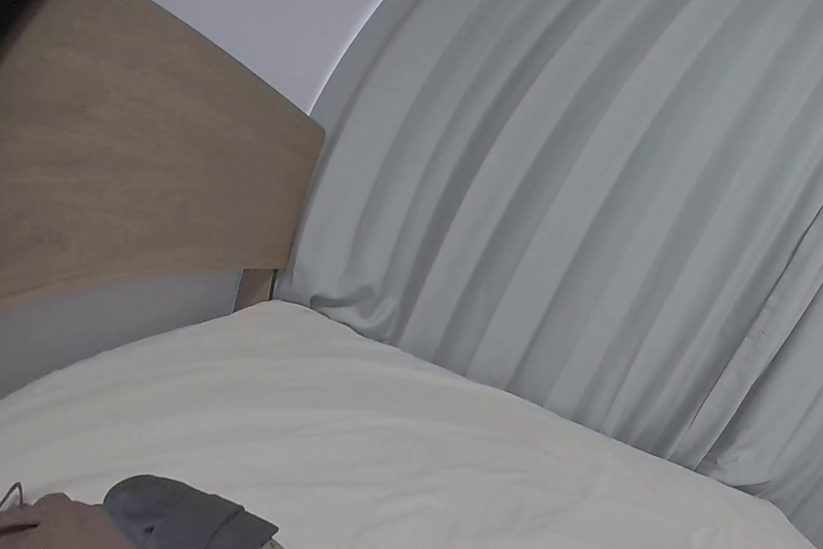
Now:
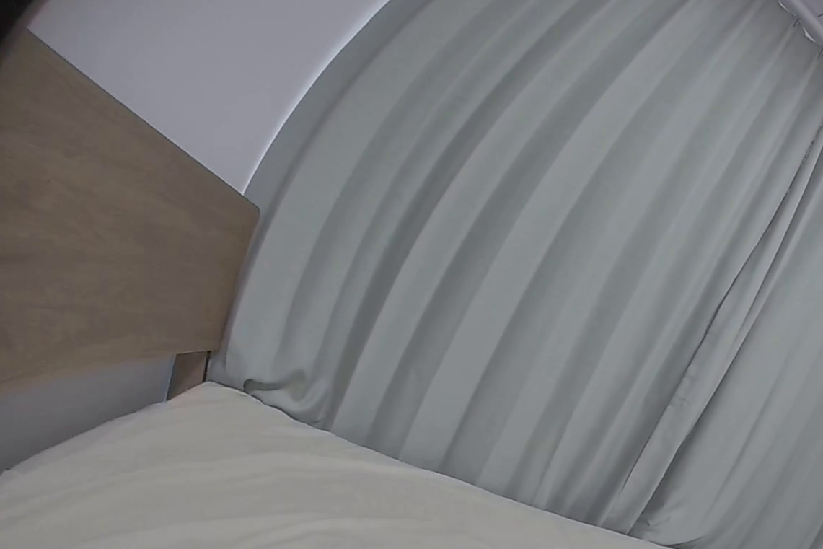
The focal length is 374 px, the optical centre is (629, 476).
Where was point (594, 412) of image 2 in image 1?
[668, 339]
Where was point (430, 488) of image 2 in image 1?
[497, 404]
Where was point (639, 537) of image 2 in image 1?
[706, 474]
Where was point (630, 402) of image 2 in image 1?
[706, 331]
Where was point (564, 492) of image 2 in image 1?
[633, 421]
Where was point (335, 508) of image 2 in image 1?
[400, 410]
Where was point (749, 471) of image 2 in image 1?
out of view
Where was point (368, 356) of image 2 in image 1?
[438, 273]
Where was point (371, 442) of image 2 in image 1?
[439, 359]
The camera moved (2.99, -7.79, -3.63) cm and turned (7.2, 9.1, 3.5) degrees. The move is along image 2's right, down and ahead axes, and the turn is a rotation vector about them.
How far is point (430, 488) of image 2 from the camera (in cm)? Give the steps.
In image 1: (497, 404)
Lens distortion: too large to triangulate
Estimated depth ≈ 91.2 cm
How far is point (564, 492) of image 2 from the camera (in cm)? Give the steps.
In image 1: (633, 421)
Lens distortion: small
Corrected for the turn = (633, 421) rotated by (-7.2, -9.1, -3.5) degrees = (571, 470)
Parallax in y = 470 - 492 = -22 px
Pixels from centre = 470 - 476 = -6 px
Depth = (focal length * move down - pixels from centre * move ahead) / parallax = (374 * (-7.79) - (-6) * (-3.63)) / (-22) = (-2913.46 - 21.78) / (-22) = -2935.24 / (-22) = 133.4 cm
